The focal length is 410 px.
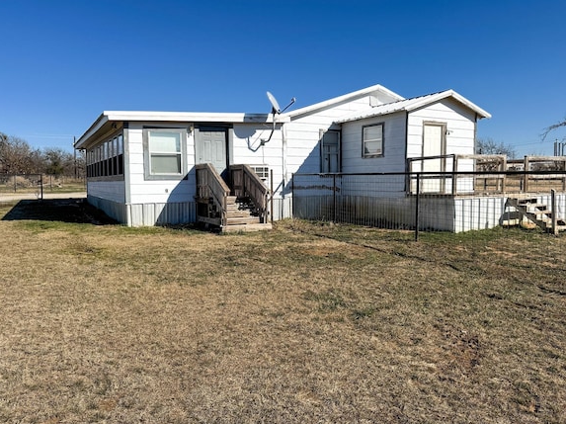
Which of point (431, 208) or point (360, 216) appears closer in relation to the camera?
point (431, 208)

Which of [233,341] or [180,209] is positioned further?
[180,209]

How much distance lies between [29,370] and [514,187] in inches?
550

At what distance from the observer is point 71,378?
115 inches

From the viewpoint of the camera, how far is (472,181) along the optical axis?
37.4ft

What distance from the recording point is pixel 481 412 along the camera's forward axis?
2.46 metres

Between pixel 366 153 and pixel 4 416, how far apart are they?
11128mm

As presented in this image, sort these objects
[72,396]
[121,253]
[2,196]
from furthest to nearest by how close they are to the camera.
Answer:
[2,196] → [121,253] → [72,396]

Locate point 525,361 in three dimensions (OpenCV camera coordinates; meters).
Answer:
(1.82, 1.12, 3.09)

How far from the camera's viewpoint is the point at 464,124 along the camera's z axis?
11930 millimetres

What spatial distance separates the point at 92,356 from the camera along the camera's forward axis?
10.7ft

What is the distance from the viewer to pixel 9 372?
2997mm

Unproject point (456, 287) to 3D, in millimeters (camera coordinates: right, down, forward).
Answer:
(2158, 931, 5114)

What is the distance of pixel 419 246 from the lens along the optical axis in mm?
7829

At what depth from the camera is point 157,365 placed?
3104 mm

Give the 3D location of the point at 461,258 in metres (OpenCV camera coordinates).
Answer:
(2.96, 0.77, 6.80)

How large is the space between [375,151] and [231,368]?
391 inches

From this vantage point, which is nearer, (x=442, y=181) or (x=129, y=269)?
(x=129, y=269)

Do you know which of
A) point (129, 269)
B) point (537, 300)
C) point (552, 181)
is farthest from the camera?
point (552, 181)

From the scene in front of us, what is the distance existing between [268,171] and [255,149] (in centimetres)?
75

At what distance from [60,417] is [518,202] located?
1041 cm

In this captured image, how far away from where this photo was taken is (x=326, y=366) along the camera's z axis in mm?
3074

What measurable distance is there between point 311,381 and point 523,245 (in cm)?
677
